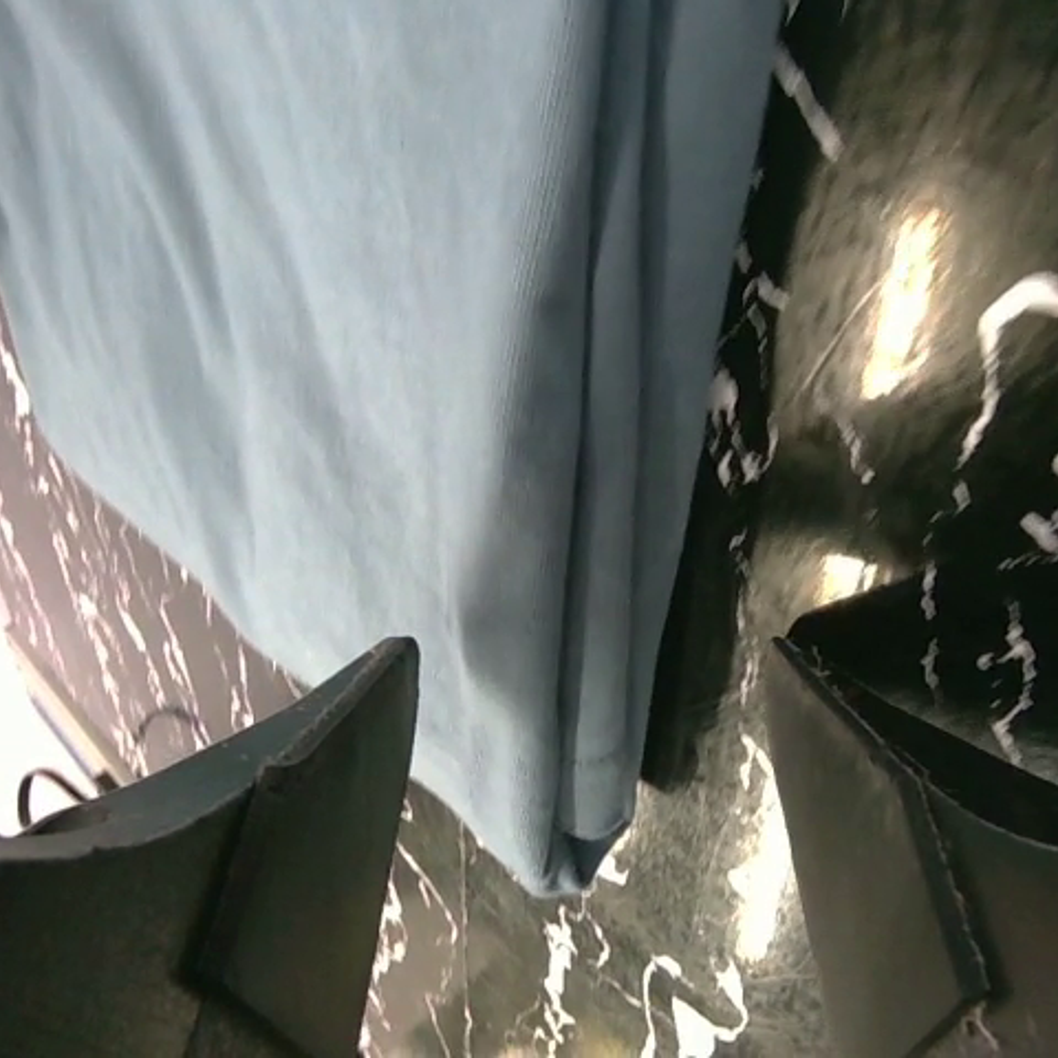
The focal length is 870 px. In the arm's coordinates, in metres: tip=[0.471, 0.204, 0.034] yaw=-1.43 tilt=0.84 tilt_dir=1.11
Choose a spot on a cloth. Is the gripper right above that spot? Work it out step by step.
Cloth: pixel (362, 274)
Spot straight below the gripper: (589, 650)
Error right in the image ≈ -0.049 m
Error up in the image ≈ 0.059 m
Image right, in the arm's axes = (cos(yaw), sin(yaw)) = (cos(-1.43), sin(-1.43)) = (0.140, -0.990)
Image up, in the arm's axes = (-sin(yaw), cos(yaw)) = (0.990, 0.140)
Move = error right × image right + error up × image up = -0.049 × (0.140, -0.990) + 0.059 × (0.990, 0.140) = (0.052, 0.057) m
Target = tip + move = (0.471, 0.204) + (0.052, 0.057) = (0.523, 0.261) m
Distance to move = √(0.052² + 0.057²) = 0.077 m
Lined up (within 0.02 m)? 0.077 ≥ 0.02, so no
